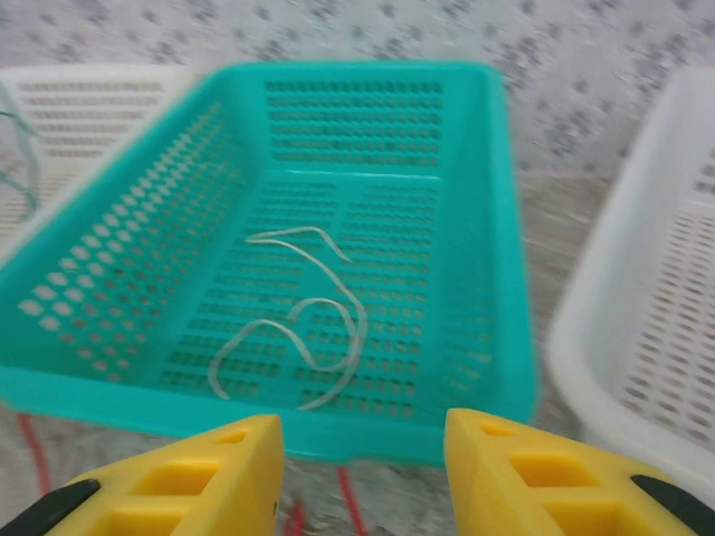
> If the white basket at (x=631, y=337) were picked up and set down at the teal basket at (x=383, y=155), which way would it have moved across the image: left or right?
left
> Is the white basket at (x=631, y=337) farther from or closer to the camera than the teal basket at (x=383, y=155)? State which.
closer
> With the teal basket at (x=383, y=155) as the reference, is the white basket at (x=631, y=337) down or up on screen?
down
